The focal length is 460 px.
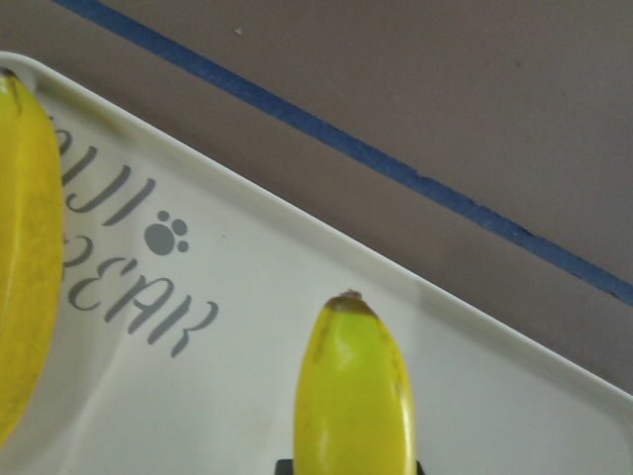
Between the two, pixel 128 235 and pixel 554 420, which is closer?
pixel 128 235

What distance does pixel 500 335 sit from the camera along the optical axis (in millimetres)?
223

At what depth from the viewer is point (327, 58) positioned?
0.225 m

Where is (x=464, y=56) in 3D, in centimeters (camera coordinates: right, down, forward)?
(7.5, -9.4, 23.5)

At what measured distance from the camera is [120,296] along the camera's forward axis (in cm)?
20.2

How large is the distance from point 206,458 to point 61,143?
0.501 feet

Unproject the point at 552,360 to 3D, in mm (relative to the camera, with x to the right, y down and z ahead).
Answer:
(115, 59, 225)

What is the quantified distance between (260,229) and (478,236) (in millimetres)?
108

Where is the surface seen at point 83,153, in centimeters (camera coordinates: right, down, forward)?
(-10.3, -3.8, 20.4)

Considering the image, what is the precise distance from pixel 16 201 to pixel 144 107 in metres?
0.070

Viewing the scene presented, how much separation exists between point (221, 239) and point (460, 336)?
12.3 cm

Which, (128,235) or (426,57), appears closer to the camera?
(128,235)

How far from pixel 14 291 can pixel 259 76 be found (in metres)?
0.138

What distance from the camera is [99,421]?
19.7 cm

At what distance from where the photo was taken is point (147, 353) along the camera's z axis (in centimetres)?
20.2

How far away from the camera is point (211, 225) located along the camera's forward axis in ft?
0.689

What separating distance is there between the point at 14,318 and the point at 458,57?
230 millimetres

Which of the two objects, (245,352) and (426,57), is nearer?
(245,352)

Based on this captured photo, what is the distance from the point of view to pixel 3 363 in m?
0.166

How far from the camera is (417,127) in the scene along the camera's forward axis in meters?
0.230

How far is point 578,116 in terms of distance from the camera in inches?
9.56
